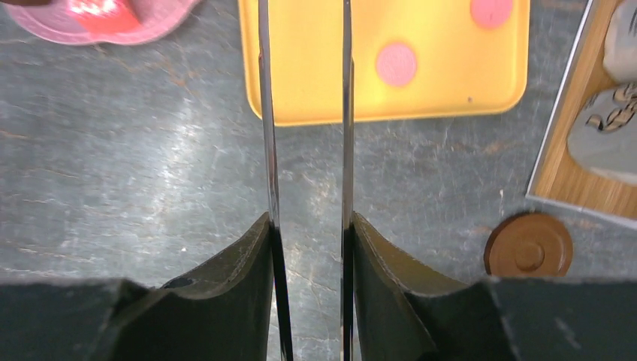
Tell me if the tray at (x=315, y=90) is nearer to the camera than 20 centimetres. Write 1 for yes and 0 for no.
0
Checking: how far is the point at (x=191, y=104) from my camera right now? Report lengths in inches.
13.5 inches.
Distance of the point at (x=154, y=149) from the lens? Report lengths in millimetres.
347 millimetres.
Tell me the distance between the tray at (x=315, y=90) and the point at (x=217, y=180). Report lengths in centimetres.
14.6 centimetres.
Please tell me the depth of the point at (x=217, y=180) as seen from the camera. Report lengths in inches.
14.1 inches.
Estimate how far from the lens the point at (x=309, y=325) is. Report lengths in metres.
0.395 metres.
